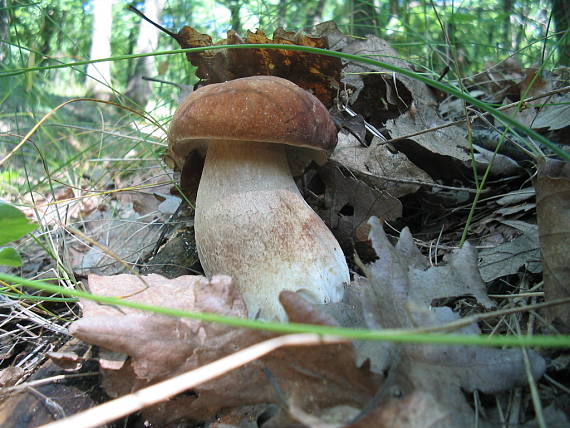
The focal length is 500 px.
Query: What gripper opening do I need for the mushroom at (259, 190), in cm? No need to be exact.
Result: 7 centimetres
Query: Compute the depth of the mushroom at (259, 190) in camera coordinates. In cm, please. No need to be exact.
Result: 26 centimetres
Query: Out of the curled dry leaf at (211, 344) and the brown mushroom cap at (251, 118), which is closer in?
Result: the curled dry leaf
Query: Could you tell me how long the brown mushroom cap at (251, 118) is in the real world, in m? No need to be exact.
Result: 0.07 metres
